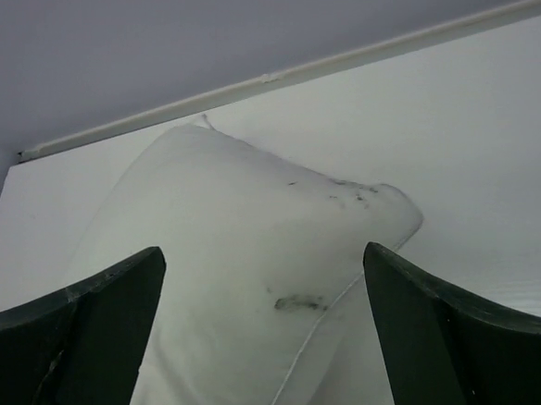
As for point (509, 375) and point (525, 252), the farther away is point (525, 252).
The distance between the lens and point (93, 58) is 57.2 centimeters.
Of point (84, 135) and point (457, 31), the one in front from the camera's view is point (457, 31).
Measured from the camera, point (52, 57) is 57.6 centimeters away.
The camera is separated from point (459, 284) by 34.7 centimeters.
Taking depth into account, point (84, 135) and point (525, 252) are 74.0 centimeters apart.
